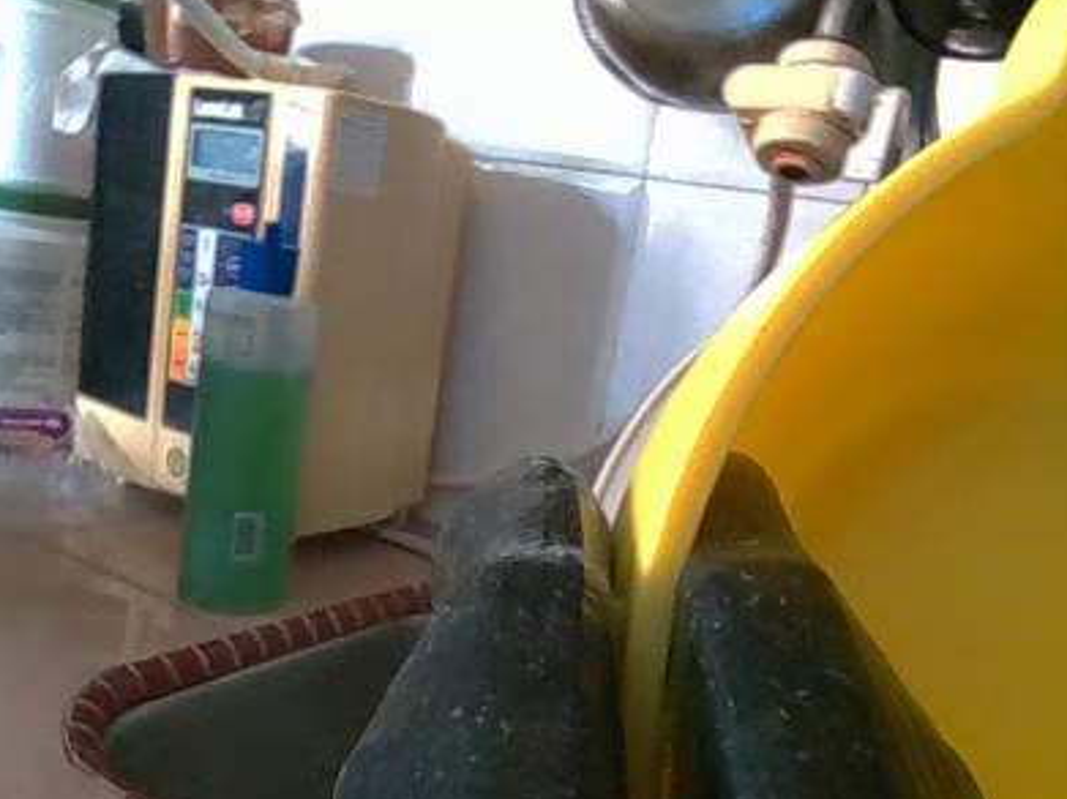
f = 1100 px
1. How wide must the gripper open to fit around the green bottle seen at <260, 336> (cm)? A rough figure will do. Digits only.
6
2. Compare the depth of the green bottle seen at <260, 336> and the yellow bowl. Which is farther?
green bottle
3. The green bottle seen at <260, 336> length (cm)? A rough figure will do. Digits only.
16
